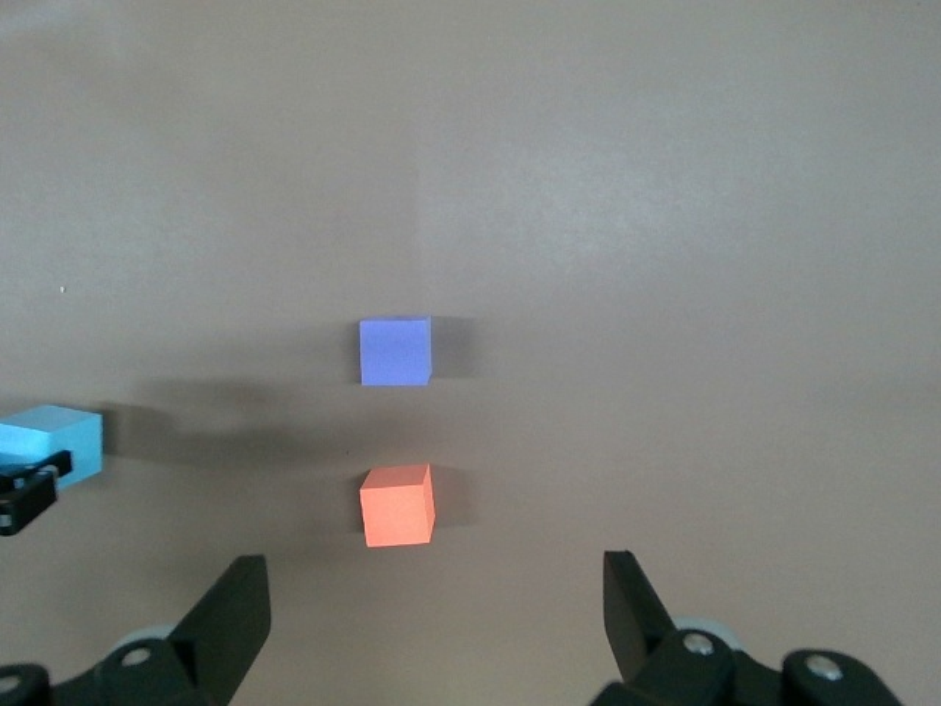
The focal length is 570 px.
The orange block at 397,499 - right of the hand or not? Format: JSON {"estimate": false}
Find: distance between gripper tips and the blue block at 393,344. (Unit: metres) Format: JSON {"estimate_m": 0.367}
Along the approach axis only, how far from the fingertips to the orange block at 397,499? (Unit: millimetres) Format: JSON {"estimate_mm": 369}
